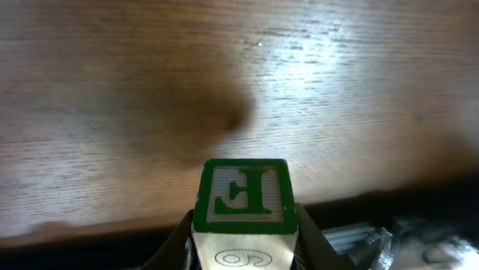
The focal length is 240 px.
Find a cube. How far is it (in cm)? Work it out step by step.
Position in the image: (245, 220)
Edge pixels: (194, 214), (296, 214)
Apparent size = 296 - 194 = 102 px
True size ≈ 2.9 cm
Distance = focal length · true size / apparent size = 240 · 2.9 / 102 = 6.8 cm
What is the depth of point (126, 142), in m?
0.089
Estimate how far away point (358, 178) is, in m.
0.152
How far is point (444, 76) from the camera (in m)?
0.099
